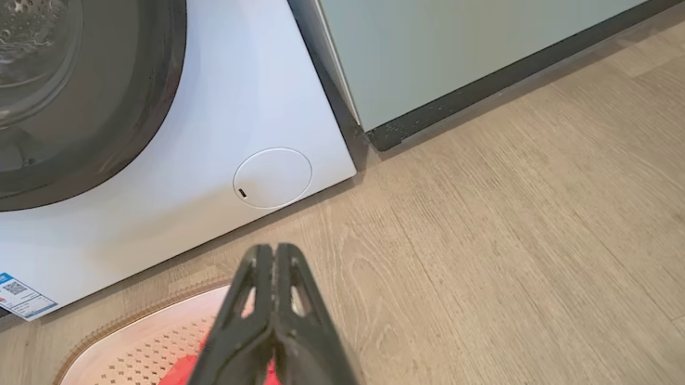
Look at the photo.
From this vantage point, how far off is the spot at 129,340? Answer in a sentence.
Judging by eye, the spot at 129,340 is 0.49 m from the camera.
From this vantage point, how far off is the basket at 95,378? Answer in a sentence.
Judging by eye, the basket at 95,378 is 0.48 m from the camera.
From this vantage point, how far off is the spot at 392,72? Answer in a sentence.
Judging by eye, the spot at 392,72 is 0.59 m from the camera.
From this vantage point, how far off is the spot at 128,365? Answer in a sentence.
Judging by eye, the spot at 128,365 is 0.50 m from the camera.
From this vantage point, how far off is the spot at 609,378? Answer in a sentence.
Judging by eye, the spot at 609,378 is 0.46 m from the camera.
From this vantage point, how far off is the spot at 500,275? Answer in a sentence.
Judging by eye, the spot at 500,275 is 0.56 m from the camera.
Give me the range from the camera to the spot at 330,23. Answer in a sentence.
The z-distance from the camera to the spot at 330,23 is 0.52 m.
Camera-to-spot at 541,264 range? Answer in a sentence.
The depth at the spot at 541,264 is 0.55 m.
